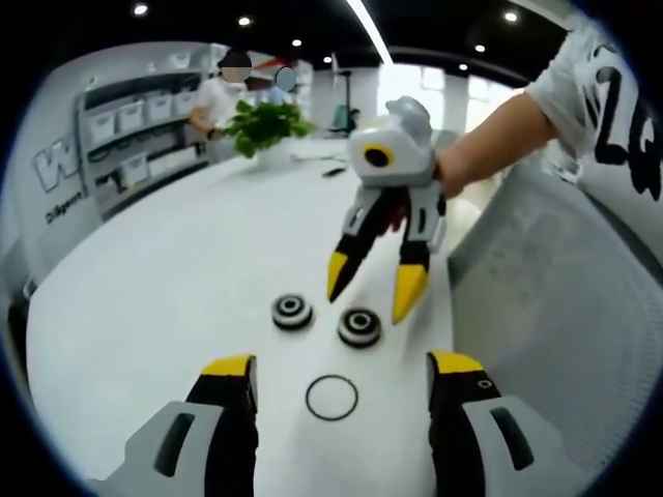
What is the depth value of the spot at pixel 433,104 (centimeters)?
349.8 cm.
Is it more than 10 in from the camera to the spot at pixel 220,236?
Yes.
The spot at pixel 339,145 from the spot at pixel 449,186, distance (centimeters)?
130.6 cm.
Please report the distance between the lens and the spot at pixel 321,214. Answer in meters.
0.439 m.
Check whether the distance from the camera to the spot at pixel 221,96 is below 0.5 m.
No.
